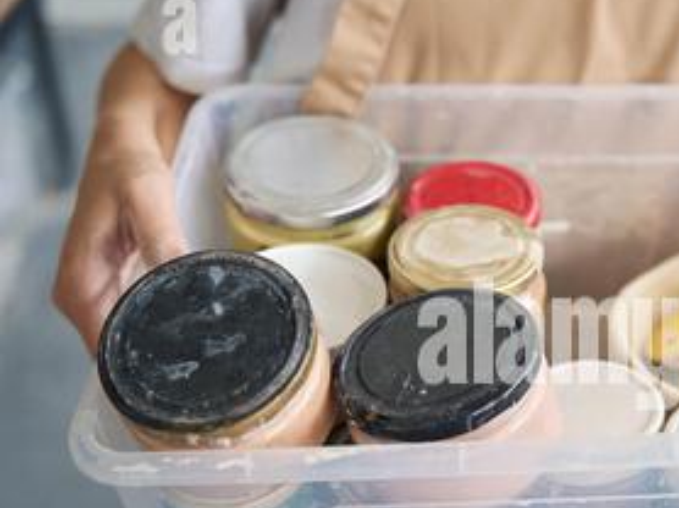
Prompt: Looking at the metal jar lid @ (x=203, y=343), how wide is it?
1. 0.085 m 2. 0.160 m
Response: 1

